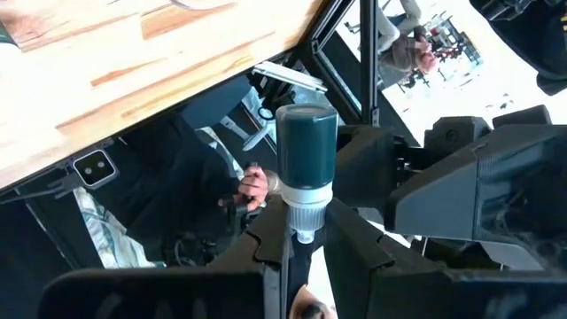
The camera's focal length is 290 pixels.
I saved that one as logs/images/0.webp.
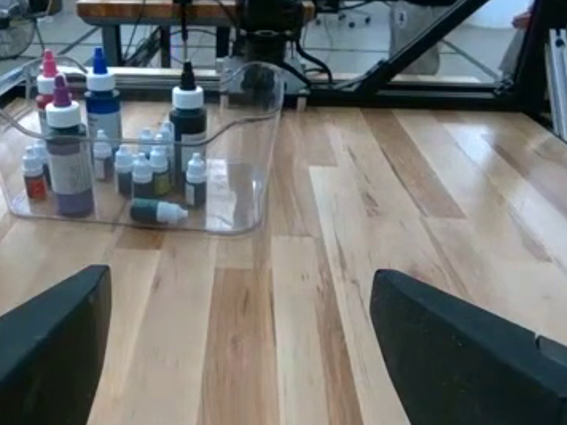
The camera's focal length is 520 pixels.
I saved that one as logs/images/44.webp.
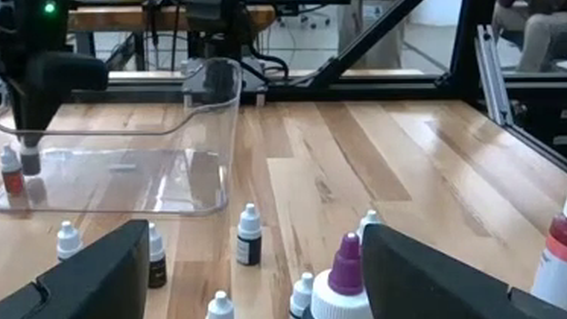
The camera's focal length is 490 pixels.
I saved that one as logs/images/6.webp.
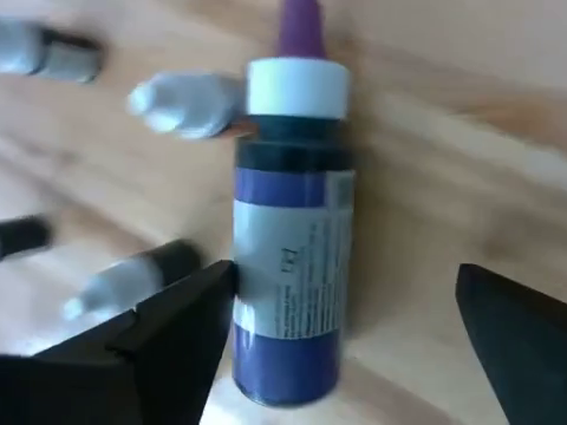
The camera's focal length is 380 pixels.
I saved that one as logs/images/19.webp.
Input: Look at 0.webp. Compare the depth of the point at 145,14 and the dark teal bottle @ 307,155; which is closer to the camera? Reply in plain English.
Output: It looks like the dark teal bottle @ 307,155 is nearer.
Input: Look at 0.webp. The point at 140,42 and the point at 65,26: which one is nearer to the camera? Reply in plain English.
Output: Going with the point at 65,26.
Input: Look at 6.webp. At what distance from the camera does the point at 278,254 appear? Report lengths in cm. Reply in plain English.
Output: 39.4 centimetres or so.
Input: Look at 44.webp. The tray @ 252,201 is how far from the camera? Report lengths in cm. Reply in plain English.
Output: 43.1 centimetres.
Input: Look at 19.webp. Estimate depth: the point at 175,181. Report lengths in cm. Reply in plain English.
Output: Depth: 15.7 centimetres.
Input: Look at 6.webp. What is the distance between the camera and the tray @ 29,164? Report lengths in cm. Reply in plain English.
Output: 40.5 centimetres or so.
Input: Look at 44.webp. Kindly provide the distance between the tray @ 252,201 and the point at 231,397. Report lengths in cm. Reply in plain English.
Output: That's roughly 18.3 centimetres.
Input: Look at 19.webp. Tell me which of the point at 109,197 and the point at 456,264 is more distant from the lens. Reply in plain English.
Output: The point at 109,197.
